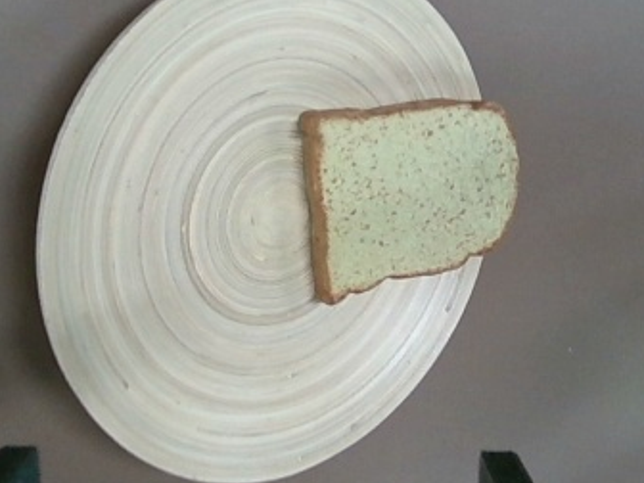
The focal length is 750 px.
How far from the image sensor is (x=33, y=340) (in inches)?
14.51

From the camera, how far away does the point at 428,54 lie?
1.463ft

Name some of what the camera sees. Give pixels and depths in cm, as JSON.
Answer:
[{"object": "plate", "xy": [171, 236], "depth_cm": 38.6}]

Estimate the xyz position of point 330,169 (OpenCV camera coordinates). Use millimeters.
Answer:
(5, -42, 425)

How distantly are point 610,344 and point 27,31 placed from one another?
1.969 feet

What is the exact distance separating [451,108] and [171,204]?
0.18 m

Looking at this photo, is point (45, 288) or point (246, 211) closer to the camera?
point (45, 288)

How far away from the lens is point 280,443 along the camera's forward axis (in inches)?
17.63

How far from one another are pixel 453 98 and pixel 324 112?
0.306ft

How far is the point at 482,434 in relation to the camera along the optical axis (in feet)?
2.04

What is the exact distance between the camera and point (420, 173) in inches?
17.82

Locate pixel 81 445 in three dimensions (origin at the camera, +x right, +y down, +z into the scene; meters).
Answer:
(-0.127, 0.107, 0.399)

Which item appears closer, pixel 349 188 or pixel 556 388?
pixel 349 188

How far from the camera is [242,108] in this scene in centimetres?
39.3

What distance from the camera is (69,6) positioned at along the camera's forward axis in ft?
1.11

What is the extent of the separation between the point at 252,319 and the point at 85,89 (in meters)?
0.17

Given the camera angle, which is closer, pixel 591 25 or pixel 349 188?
pixel 349 188

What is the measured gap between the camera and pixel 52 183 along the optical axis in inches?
12.74
